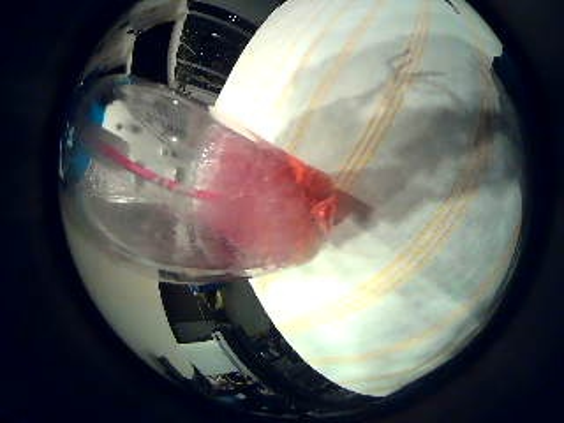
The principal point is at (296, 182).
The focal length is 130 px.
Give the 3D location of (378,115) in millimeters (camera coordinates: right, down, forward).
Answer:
(56, -44, 85)

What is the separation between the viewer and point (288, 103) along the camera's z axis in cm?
16.6

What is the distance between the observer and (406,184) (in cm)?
6.7

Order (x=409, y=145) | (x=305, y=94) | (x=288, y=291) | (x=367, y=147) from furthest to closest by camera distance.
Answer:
(x=305, y=94) → (x=288, y=291) → (x=367, y=147) → (x=409, y=145)

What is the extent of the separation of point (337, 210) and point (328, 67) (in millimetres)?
153

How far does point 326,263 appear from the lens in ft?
0.313

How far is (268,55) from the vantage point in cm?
28.9

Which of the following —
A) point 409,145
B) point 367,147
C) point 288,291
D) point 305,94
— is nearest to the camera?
point 409,145

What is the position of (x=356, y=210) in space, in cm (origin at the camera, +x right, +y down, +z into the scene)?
(3.8, 2.4, 8.7)

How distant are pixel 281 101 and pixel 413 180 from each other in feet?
0.615

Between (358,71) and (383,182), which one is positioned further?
(358,71)

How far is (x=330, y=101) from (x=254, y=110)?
0.187 m

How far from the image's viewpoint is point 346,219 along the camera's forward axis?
91 millimetres

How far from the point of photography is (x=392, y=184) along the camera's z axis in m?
0.073

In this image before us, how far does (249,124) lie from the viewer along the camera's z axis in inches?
9.81

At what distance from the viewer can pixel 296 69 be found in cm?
17.0

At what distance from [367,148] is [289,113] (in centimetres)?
11.1

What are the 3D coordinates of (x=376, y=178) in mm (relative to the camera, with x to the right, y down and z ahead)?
(49, 2, 81)

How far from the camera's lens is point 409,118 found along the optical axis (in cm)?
6.8

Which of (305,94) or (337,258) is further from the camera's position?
(305,94)

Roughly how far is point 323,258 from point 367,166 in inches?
3.18

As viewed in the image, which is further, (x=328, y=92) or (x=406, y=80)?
(x=328, y=92)

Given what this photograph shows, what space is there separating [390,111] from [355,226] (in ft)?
0.281
